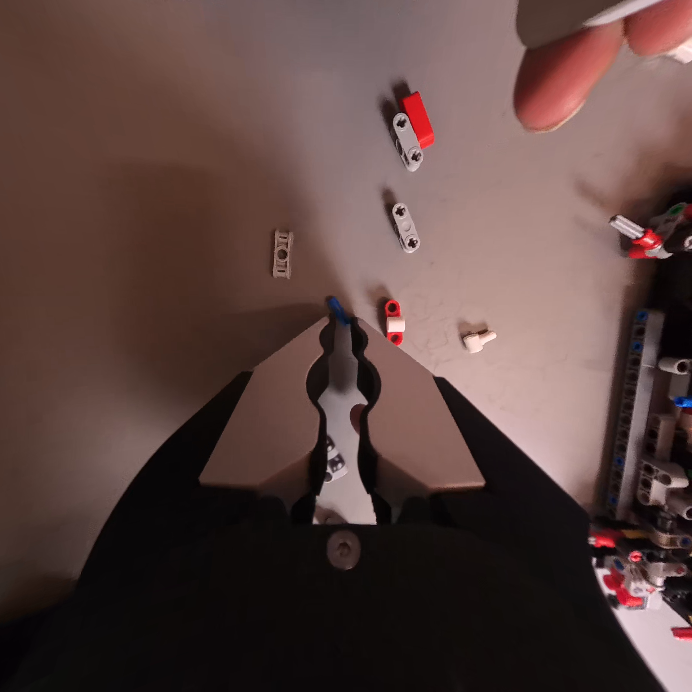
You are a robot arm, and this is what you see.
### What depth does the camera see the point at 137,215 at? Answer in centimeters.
14.6 cm.

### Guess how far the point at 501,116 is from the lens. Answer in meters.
0.141 m.

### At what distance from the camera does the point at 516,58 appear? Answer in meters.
0.137 m.

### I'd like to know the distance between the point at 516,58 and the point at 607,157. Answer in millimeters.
65 mm.

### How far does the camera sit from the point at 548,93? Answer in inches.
2.3 in.

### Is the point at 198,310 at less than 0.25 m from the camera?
Yep.

